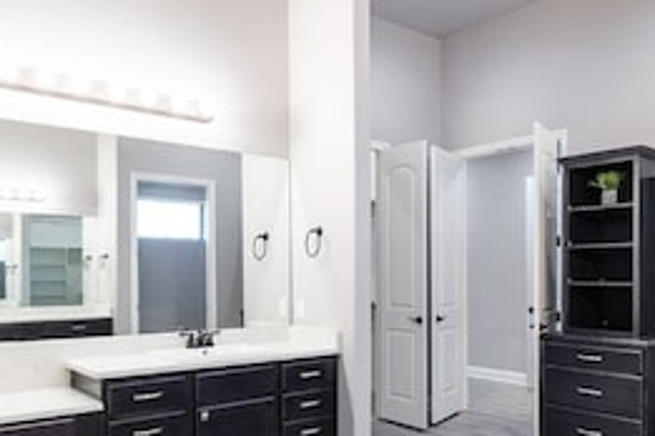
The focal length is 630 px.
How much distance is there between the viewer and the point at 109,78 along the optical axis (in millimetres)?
3677

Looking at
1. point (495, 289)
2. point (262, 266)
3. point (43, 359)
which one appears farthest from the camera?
point (495, 289)

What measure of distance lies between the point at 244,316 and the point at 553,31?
3.33m

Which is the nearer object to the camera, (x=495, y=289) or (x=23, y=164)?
(x=23, y=164)

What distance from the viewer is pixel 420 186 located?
5205 millimetres

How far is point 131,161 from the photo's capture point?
368 centimetres

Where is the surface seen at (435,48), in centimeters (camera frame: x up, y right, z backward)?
(162, 111, -619)

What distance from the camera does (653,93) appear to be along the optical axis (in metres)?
4.17

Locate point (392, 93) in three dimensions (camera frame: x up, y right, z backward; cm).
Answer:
(111, 66, -586)

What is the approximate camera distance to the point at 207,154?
12.8 ft

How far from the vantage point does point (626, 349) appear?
357cm

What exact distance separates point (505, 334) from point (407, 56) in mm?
2945

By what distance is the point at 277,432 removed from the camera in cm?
335

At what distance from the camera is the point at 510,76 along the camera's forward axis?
17.7 feet

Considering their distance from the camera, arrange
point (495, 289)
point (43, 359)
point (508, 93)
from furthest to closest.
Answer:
point (495, 289) > point (508, 93) > point (43, 359)

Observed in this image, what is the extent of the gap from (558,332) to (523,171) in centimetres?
265

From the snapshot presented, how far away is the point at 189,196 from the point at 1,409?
56.0 inches

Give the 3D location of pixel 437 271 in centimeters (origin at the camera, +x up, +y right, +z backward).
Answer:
(-46, 96, -516)

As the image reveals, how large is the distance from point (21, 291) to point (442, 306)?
3.01 m

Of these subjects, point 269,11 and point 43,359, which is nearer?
point 43,359

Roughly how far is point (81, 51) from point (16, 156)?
0.62 meters

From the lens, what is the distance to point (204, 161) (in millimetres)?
3903

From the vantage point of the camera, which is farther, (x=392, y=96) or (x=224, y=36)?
(x=392, y=96)
